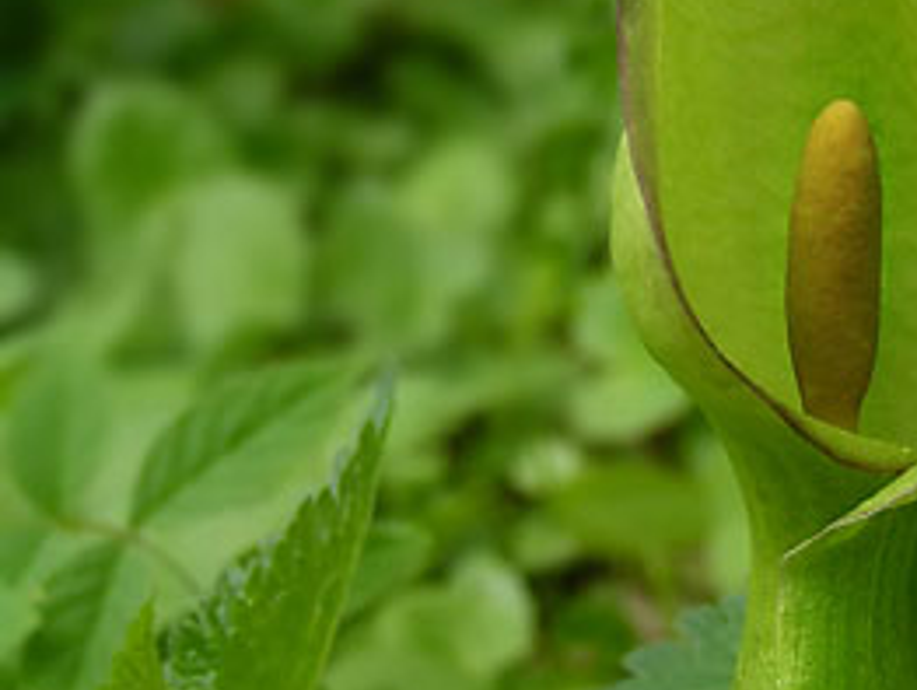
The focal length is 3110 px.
Q1. How about the plant bud, does it exceed 0.02 m across? True or false?
A1. False

Q2. Tell me how far into the scene the plant bud sits, measured from the camera. Give it in m. Digits only.
A2. 0.30

